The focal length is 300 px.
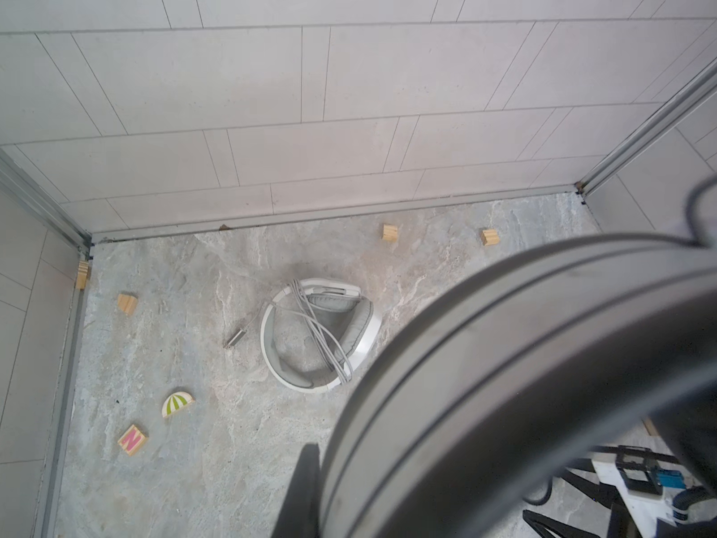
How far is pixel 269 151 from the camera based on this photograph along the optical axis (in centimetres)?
53.6

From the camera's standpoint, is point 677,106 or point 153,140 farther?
point 677,106

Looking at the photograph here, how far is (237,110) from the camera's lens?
459 millimetres

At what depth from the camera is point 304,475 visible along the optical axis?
0.246 ft

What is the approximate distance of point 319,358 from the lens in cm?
53.4

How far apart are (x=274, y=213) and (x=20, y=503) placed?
613mm

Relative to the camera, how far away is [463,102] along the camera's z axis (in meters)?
0.568

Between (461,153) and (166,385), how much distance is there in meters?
0.705

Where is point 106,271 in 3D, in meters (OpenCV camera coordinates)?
(-0.487, 0.002, 0.524)

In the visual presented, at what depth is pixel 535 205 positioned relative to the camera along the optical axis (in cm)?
79.4

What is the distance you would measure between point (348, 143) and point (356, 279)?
0.242 meters

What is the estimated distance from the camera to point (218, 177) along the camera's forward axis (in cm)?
55.0

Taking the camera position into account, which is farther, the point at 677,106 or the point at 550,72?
the point at 677,106

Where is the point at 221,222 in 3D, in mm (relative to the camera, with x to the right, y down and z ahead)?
(-301, -94, 624)

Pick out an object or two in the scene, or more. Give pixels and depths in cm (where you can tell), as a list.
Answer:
- letter block (133, 440): 40.9 cm
- white headphones (320, 340)
- striped semicircle (177, 402): 44.2 cm

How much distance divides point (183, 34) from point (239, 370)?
456 mm

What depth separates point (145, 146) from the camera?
1.508 feet

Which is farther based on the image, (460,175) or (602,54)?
(460,175)
